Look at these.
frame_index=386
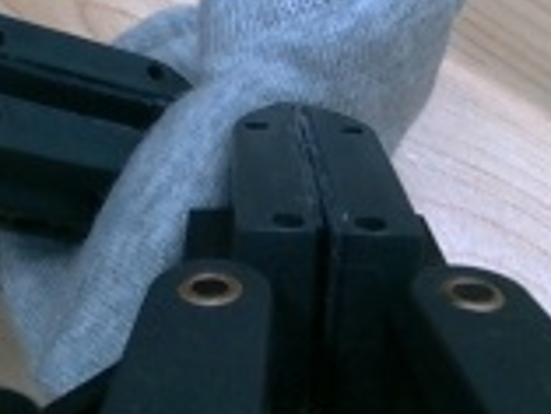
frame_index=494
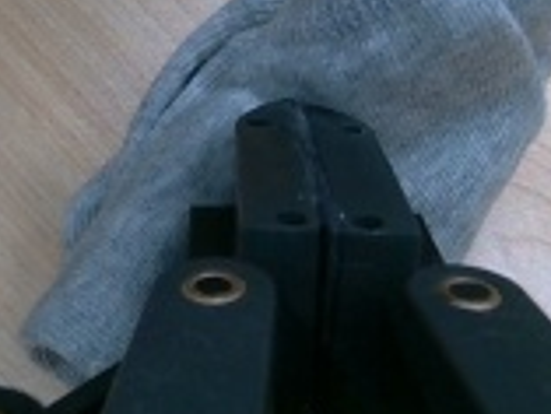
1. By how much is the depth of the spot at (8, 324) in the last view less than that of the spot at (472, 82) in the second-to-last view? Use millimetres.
44 millimeters
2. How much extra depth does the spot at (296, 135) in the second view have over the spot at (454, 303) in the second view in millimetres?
20 millimeters
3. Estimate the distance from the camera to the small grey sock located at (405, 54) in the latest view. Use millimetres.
90 millimeters
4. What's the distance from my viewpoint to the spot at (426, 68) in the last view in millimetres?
91 millimeters
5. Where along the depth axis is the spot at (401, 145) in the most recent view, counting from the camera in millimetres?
98 millimeters
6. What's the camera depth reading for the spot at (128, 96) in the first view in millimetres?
104 millimeters
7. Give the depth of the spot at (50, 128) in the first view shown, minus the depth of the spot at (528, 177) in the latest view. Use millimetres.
-33 millimeters
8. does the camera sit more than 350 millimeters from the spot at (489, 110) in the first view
no
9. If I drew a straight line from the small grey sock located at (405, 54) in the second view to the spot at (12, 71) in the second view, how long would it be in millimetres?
81 millimeters
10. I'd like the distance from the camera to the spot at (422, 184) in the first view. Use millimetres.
151 millimeters
